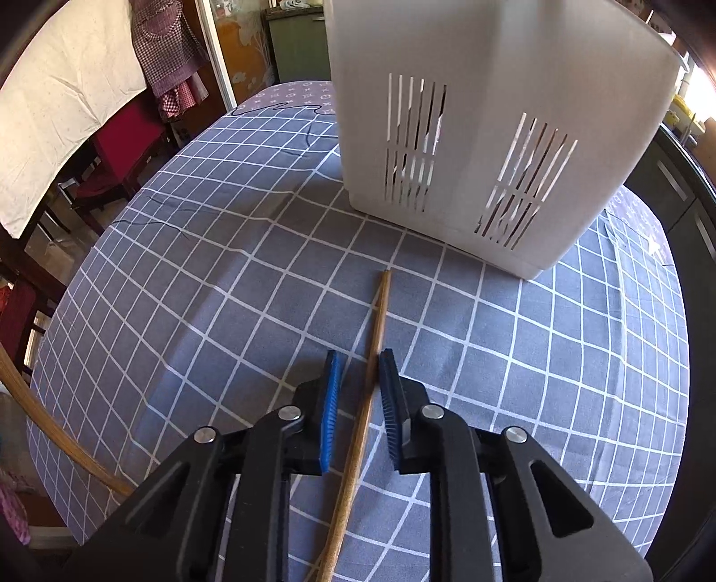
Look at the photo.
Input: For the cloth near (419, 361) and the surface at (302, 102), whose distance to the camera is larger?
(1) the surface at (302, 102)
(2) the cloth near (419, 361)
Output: 1
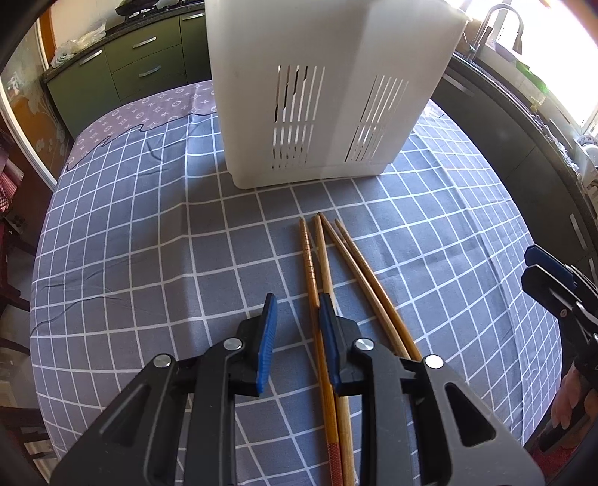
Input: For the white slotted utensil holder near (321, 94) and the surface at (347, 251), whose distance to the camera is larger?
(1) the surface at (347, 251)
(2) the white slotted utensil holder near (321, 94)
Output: 1
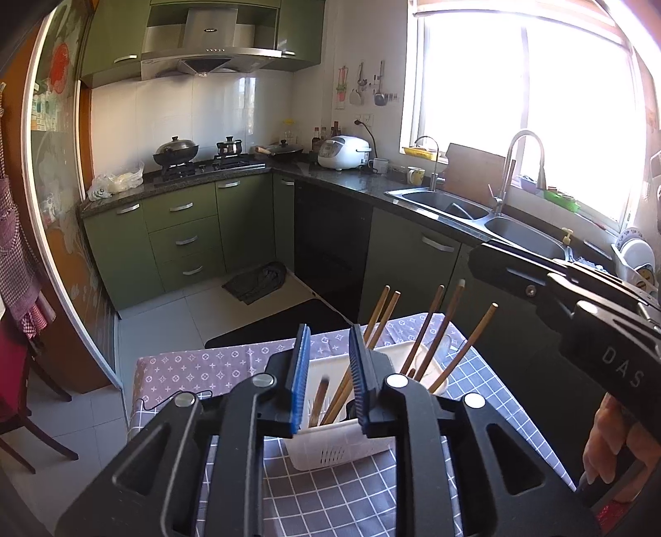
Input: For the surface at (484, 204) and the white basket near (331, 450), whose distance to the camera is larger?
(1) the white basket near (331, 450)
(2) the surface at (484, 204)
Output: 2
